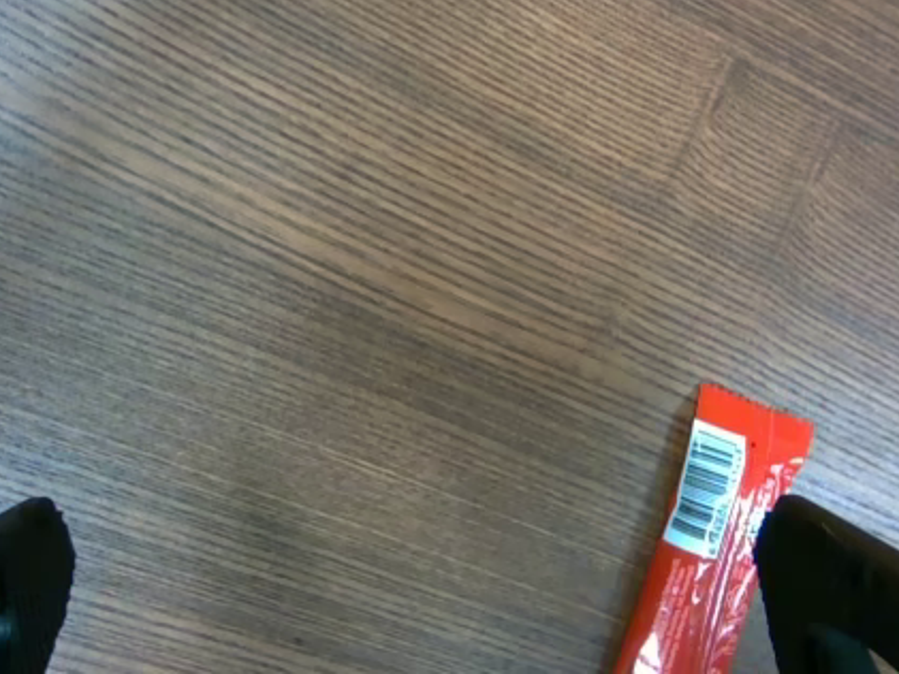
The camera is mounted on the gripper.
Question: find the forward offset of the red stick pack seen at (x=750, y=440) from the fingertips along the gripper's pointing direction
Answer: 3.0 inches

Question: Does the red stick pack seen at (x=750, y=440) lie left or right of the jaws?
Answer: Right

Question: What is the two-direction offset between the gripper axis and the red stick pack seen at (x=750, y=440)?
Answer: Right 3.5 inches, down 1.7 inches

